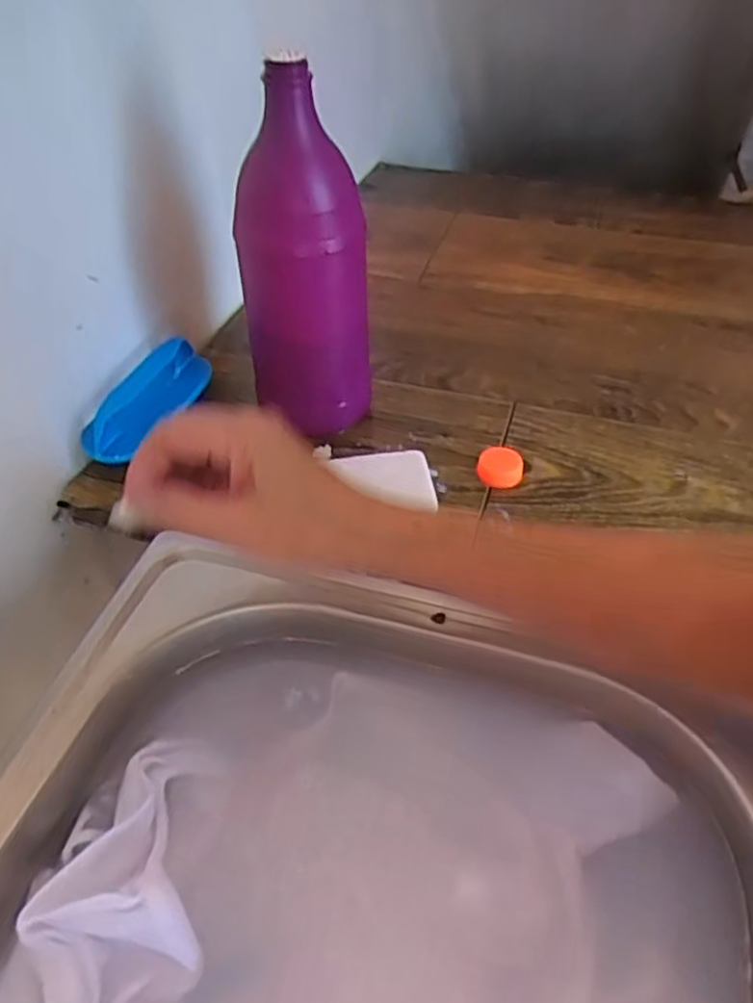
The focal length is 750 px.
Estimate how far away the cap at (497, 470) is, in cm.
53.5
